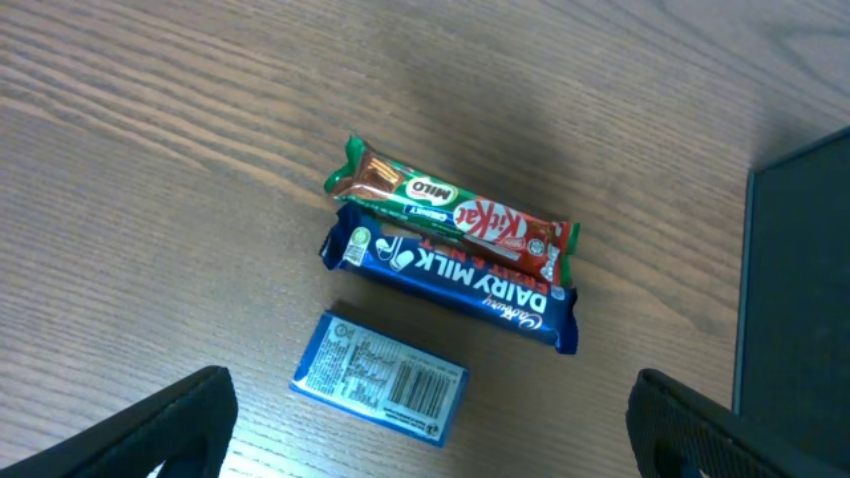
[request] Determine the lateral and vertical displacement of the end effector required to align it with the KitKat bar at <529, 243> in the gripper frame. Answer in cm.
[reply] Right by 5.4 cm, down by 3.2 cm.
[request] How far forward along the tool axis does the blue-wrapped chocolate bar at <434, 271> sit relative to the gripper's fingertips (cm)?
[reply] 12.1 cm.
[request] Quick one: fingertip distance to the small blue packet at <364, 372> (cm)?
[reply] 11.1 cm.
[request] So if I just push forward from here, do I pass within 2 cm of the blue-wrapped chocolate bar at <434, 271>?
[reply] No.
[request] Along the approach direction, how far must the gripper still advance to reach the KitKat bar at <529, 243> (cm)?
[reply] 13.6 cm.
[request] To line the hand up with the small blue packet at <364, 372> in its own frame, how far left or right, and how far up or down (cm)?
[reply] Left by 2.9 cm, down by 7.1 cm.
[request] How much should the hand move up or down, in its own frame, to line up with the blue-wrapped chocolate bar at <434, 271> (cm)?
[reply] Down by 4.1 cm.
